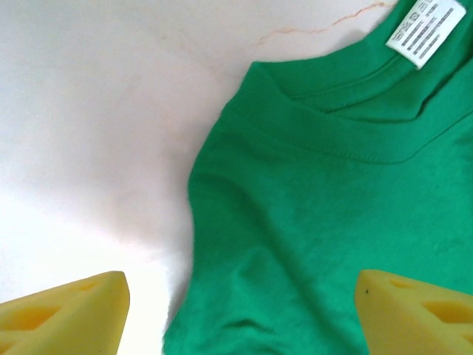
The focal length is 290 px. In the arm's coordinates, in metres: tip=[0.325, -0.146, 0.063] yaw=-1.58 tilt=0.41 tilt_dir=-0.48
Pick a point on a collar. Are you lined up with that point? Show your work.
Collar: at (332, 134)
Where the gripper would land: (223, 244)
Gap right in the image ≈ 0.053 m
Gap up in the image ≈ 0.050 m
Image right, in the arm's axes = (cos(yaw), sin(yaw)) = (cos(-1.58), sin(-1.58)) = (-0.009, -1.000)
Image up, in the arm's axes = (-sin(yaw), cos(yaw)) = (1.000, -0.009)
Move = gap right · image right + gap up · image up = 0.053 · (-0.009, -1.000) + 0.050 · (1.000, -0.009) = (0.050, -0.053) m
Target = tip + move = (0.325, -0.146) + (0.050, -0.053) = (0.375, -0.199) m
Length of the move = √(0.050² + (-0.053)²) = 0.073 m
Lined up (within 0.02 m)? 0.073 ≥ 0.02, so no
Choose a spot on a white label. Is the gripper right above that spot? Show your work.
White label: at (427, 31)
Where the gripper would land: (223, 244)
Gap right in the image ≈ 0.104 m
Gap up in the image ≈ 0.101 m
Image right, in the arm's axes = (cos(yaw), sin(yaw)) = (cos(-1.58), sin(-1.58)) = (-0.009, -1.000)
Image up, in the arm's axes = (-sin(yaw), cos(yaw)) = (1.000, -0.009)
Move = gap right · image right + gap up · image up = 0.104 · (-0.009, -1.000) + 0.101 · (1.000, -0.009) = (0.100, -0.105) m
Target = tip + move = (0.325, -0.146) + (0.100, -0.105) = (0.425, -0.251) m
Length of the move = √(0.100² + (-0.105)²) = 0.145 m
Lined up (within 0.02 m)? 0.145 ≥ 0.02, so no
